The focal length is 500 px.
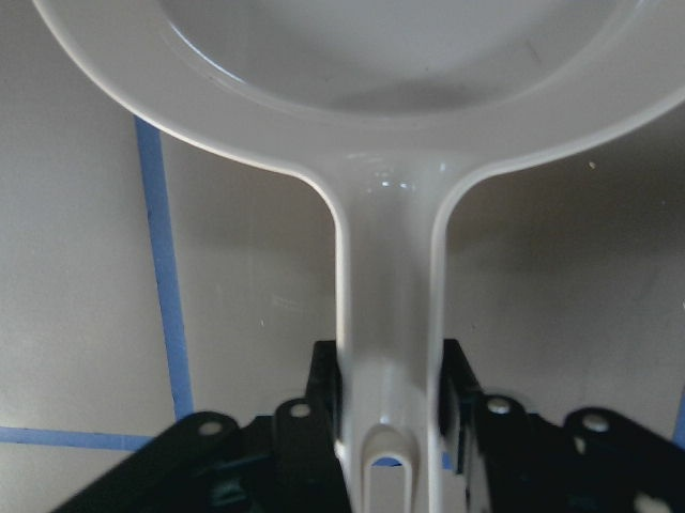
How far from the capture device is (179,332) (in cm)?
23.0

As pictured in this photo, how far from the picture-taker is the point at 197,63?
178 mm

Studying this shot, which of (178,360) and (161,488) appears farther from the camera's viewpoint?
(178,360)

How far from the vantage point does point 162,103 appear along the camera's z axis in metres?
0.15

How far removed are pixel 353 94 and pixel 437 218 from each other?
0.07 meters

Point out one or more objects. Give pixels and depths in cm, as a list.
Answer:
- dustpan handle [392, 321]: 15.2 cm

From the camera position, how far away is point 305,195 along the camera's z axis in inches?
8.10

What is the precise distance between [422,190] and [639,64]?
78mm

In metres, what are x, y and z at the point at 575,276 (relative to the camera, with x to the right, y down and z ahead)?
(0.094, 0.009, 0.209)

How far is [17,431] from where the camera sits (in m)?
0.26

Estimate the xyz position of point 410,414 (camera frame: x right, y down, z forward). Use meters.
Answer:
(0.018, 0.048, 0.149)

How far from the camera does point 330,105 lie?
184mm

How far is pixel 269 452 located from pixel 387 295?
7.4 cm

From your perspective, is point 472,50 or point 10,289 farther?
point 10,289

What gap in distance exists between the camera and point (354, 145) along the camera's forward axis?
0.534 ft

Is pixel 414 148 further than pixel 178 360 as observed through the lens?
No

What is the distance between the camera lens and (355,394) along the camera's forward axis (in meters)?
0.15

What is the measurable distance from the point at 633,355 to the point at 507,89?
0.427ft
